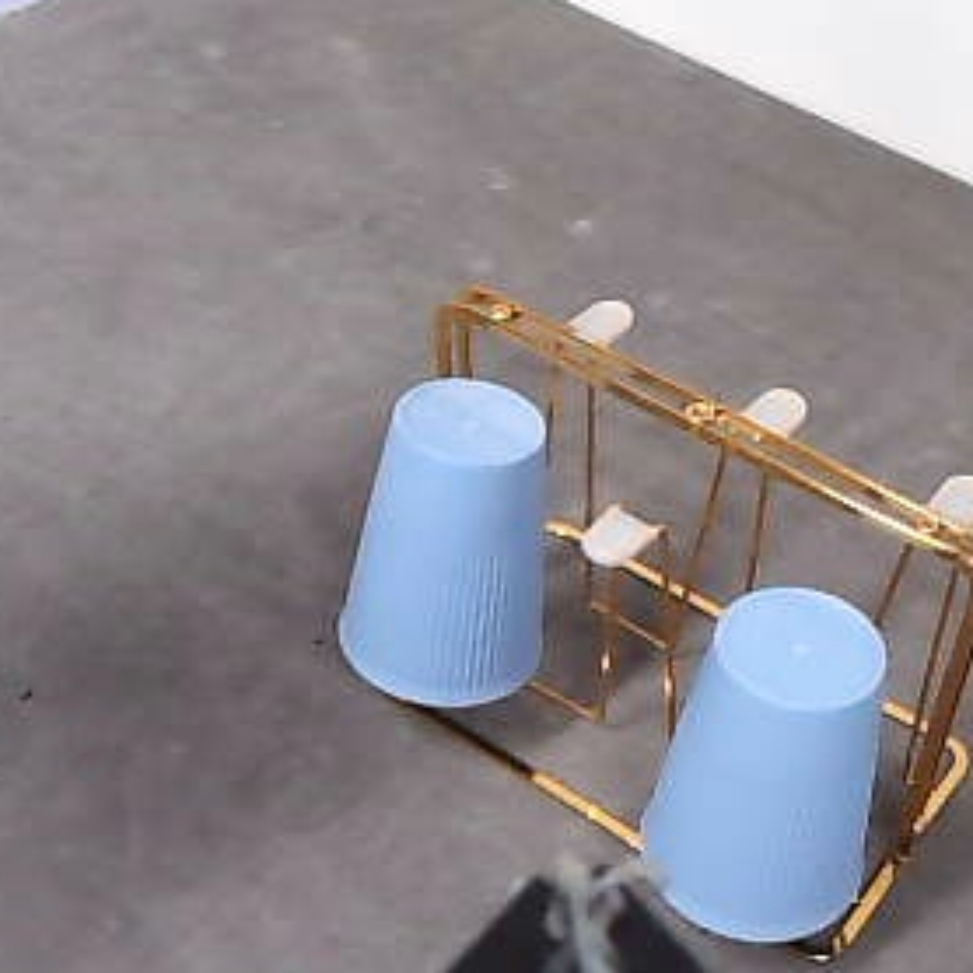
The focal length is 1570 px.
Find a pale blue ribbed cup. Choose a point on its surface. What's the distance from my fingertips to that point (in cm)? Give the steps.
Where the fingertips would meet: at (589, 911), depth ≈ 13.4 cm
Pale blue ribbed cup: at (442, 596), depth ≈ 55.1 cm
Ahead = object depth - fingertip depth = 55.1 - 13.4 = 41.7 cm
Right of the fingertips ≈ -5.2 cm
Down from the fingertips ≈ -3.0 cm
Total distance = sqrt(ahead^2 + right^2 + down^2) = sqrt(41.7^2 + (-5.2)^2 + (-3.0)^2) = 42.1 cm
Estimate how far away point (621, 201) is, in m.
0.905
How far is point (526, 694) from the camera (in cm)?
66.7
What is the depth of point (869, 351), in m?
0.829
